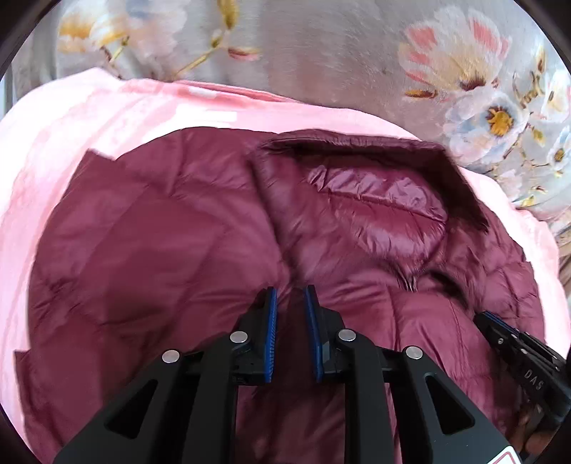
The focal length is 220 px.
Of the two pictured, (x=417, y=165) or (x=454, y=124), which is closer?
(x=417, y=165)

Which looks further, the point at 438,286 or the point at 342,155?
the point at 342,155

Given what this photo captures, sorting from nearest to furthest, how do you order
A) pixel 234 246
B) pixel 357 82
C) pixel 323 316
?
1. pixel 323 316
2. pixel 234 246
3. pixel 357 82

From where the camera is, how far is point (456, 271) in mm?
146

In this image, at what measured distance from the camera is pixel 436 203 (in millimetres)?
200

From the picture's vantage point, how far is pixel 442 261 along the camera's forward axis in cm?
15.9

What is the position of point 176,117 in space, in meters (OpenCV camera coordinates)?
(-0.132, -0.147, 0.212)

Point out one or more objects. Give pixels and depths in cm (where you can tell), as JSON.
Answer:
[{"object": "pink blanket", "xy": [71, 125]}, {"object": "maroon puffer jacket", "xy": [161, 250], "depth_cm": 11.2}, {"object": "grey floral bedspread", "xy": [321, 46]}]

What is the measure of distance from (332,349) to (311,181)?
0.470 ft

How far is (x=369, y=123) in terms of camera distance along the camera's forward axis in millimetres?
272

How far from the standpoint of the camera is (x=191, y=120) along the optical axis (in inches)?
8.46

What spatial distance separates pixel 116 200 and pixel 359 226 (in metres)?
0.181

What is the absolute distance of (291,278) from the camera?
5.02 inches

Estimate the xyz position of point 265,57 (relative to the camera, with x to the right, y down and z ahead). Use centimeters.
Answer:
(-2.8, -24.3, 21.9)

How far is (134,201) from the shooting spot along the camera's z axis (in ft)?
0.407

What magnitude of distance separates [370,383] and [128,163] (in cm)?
20.9

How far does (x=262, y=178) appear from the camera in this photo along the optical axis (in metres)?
0.155

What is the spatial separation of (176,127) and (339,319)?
0.243 m
